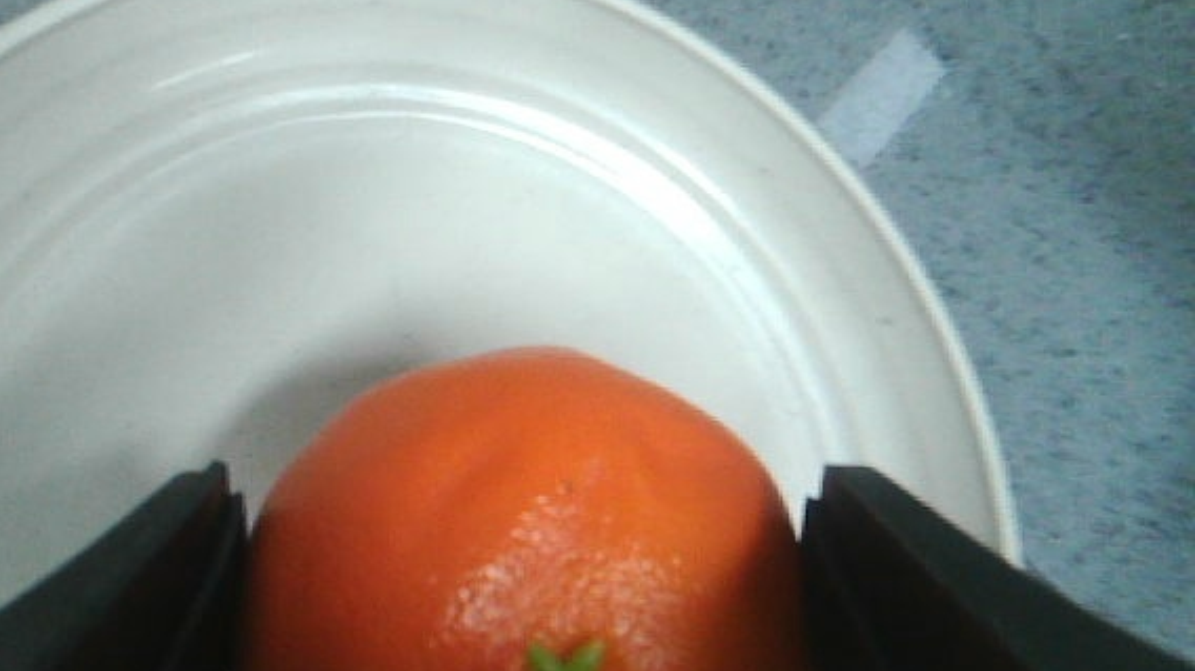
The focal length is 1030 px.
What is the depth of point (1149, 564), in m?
0.225
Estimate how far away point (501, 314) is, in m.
0.189
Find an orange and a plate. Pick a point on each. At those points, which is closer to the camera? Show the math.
Orange: at (524, 617), depth ~ 9.4 cm
Plate: at (253, 177), depth ~ 17.7 cm
Compare the depths: 9.4 < 17.7
Closer to the camera: orange
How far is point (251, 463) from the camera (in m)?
0.166
